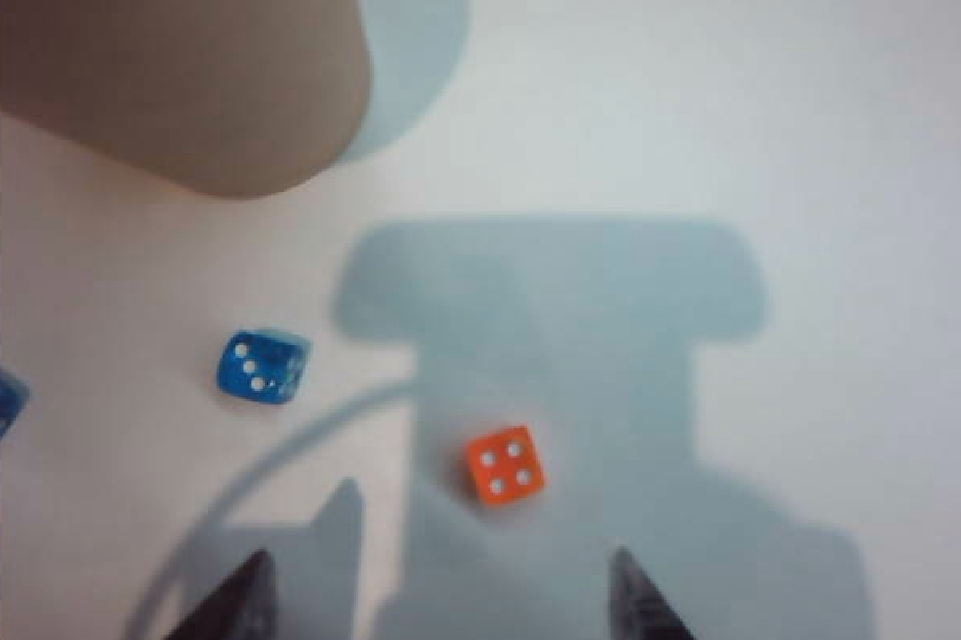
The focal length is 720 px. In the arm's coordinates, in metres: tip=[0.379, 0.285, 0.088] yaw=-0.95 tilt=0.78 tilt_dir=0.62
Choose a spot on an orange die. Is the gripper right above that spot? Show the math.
Orange die: pixel (505, 466)
Spot straight below the gripper: (465, 513)
Gap right in the image ≈ 0.008 m
Gap up in the image ≈ 0.009 m
Image right, in the arm's axes = (cos(yaw), sin(yaw)) = (cos(-0.95), sin(-0.95)) = (0.582, -0.813)
Image up, in the arm's axes = (-sin(yaw), cos(yaw)) = (0.813, 0.582)
Move = gap right · image right + gap up · image up = 0.008 · (0.582, -0.813) + 0.009 · (0.813, 0.582) = (0.012, -0.001) m
Goal = tip + move = (0.379, 0.285) + (0.012, -0.001) = (0.391, 0.284) m
Distance to move = √(0.012² + (-0.001)²) = 0.012 m
Lined up (within 0.02 m)? 0.012 < 0.02, so yes
